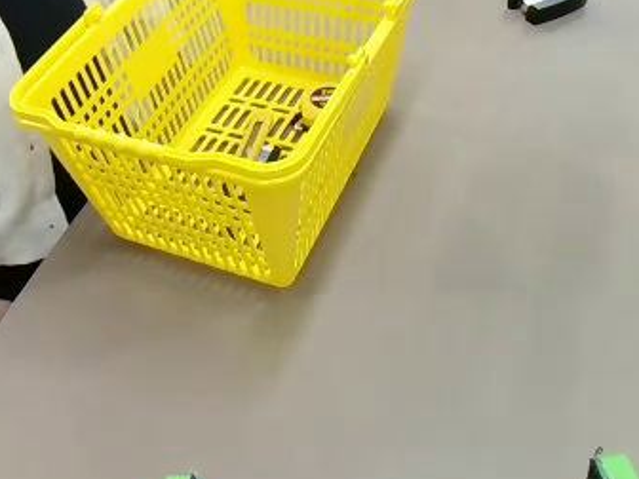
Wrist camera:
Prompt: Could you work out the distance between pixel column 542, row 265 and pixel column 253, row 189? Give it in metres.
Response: ~0.298 metres

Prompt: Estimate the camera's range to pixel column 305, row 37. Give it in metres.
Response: ~0.742 metres

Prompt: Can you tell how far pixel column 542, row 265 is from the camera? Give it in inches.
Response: ~24.2 inches

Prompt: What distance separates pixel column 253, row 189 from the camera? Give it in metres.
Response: ~0.465 metres

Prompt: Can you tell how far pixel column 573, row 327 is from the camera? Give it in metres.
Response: ~0.571 metres

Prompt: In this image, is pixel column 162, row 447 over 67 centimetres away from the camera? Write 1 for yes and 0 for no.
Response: 0

